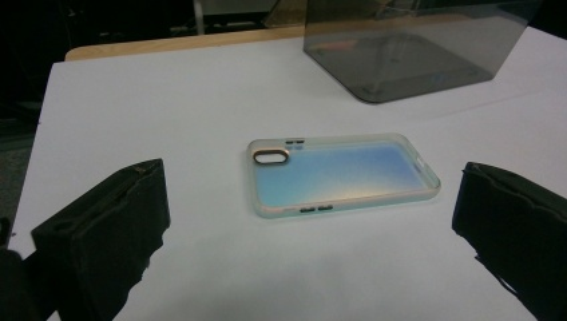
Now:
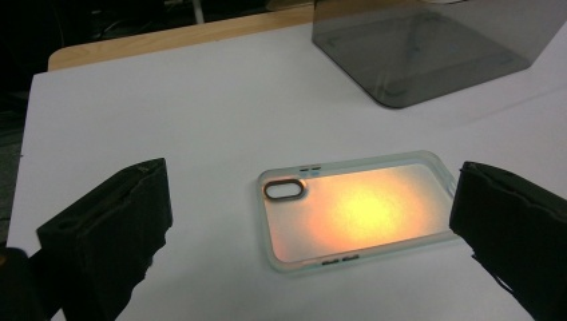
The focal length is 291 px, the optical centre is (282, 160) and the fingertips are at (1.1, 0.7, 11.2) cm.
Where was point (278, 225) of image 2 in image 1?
[264, 182]
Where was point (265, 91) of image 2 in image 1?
[259, 85]
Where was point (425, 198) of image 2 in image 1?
[394, 168]
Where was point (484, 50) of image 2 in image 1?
[454, 64]
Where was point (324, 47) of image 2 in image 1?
[313, 55]
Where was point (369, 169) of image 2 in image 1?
[347, 146]
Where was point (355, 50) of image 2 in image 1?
[340, 58]
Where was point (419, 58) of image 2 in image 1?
[396, 66]
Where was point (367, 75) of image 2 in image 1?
[350, 78]
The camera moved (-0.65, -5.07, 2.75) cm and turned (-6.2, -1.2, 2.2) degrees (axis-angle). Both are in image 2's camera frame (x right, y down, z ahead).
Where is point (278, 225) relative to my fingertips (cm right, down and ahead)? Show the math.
Same point in image 1: (264, 182)
Lens distortion: small
Corrected for the turn = (264, 182) rotated by (6.2, 1.2, -2.2) degrees = (270, 151)
Disparity in y = 151 - 225 = -74 px
Pixels from centre = 151 - 160 = -9 px
Depth = (focal length × move down - pixels from centre × move ahead) / disparity = (291 × (-5.07) - (-9) × 2.75) / (-74) = (-1475.37 - (-24.75)) / (-74) = -1450.62 / (-74) = 19.6 cm
Right of the camera = (x - centre x) × depth / focal length = (278 - 282) × 19.6 / 291 = -0.3 cm
Down from the camera = (y - centre y) × depth / focal length = (225 - 160) × 19.6 / 291 = 4.4 cm
Offset = (right, down, depth) - fingertips = (-0.3, 4.4, 19.6) - (1.1, 0.7, 11.2) = (-1.4, 3.7, 8.4) cm
Is that point where the fingertips would close? no
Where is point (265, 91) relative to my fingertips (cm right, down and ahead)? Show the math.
Same point in image 1: (259, 85)
Lens distortion: small
Corrected for the turn = (259, 85) rotated by (6.2, 1.2, -2.2) degrees = (261, 51)
Disparity in y = 51 - 91 = -40 px
Pixels from centre = 51 - 160 = -109 px
Depth = (focal length × move down - pixels from centre × move ahead) / disparity = (291 × (-5.07) - (-109) × 2.75) / (-40) = (-1475.37 - (-299.75)) / (-40) = -1175.62 / (-40) = 29.4 cm
Right of the camera = (x - centre x) × depth / focal length = (265 - 282) × 29.4 / 291 = -1.7 cm
Down from the camera = (y - centre y) × depth / focal length = (91 - 160) × 29.4 / 291 = -7.0 cm
Offset = (right, down, depth) - fingertips = (-1.7, -7.0, 29.4) - (1.1, 0.7, 11.2) = (-2.8, -7.7, 18.2) cm
Is that point where the fingertips would close? no
